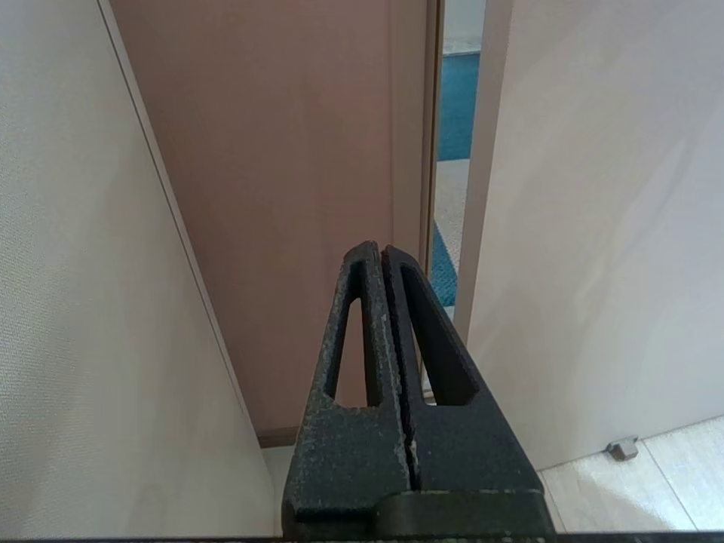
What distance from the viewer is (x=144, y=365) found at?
1.262 ft

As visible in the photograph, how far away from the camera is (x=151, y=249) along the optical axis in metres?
0.426

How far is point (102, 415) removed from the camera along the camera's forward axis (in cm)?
31.1

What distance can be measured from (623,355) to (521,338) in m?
0.189

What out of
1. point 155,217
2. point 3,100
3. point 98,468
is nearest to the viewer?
point 3,100

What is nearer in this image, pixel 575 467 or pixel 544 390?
pixel 544 390

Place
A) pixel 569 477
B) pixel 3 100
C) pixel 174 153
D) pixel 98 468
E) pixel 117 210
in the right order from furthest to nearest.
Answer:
pixel 569 477
pixel 174 153
pixel 117 210
pixel 98 468
pixel 3 100

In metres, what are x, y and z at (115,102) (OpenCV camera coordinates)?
(-0.195, -0.134, 0.379)

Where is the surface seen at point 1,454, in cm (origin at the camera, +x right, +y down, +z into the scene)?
(-16.7, 8.5, 21.7)

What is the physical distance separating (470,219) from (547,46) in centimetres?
17.8

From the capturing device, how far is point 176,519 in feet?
1.366

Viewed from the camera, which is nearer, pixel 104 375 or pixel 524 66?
pixel 104 375

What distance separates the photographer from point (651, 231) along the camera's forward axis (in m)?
0.541

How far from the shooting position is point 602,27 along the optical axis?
381 millimetres

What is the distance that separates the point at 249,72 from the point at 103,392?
1.166 feet

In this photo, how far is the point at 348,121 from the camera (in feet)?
1.884

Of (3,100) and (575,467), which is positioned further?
(575,467)

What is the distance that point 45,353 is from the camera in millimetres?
258

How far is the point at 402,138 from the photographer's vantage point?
1.939 ft

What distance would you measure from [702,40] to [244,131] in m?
0.431

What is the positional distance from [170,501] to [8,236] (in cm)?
27.5

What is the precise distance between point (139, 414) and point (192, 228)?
12.33 inches

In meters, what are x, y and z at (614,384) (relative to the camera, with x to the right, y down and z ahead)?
(0.369, 0.166, 0.743)
